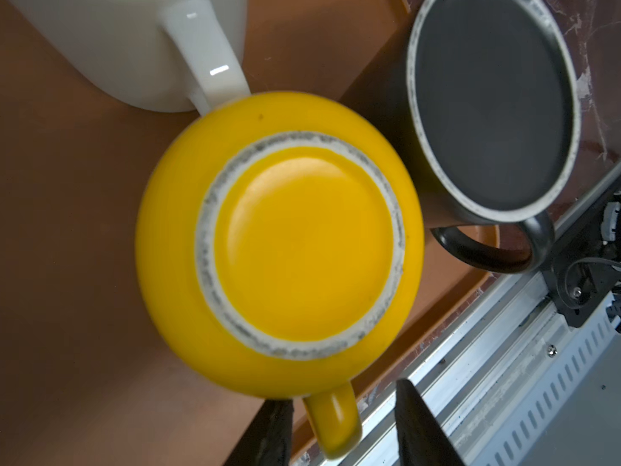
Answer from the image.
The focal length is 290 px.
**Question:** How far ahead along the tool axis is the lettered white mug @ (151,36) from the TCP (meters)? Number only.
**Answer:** 0.048

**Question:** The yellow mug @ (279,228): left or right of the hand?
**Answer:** left

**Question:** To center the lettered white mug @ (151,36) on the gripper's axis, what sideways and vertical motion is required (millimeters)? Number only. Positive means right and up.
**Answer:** [-61, 99]

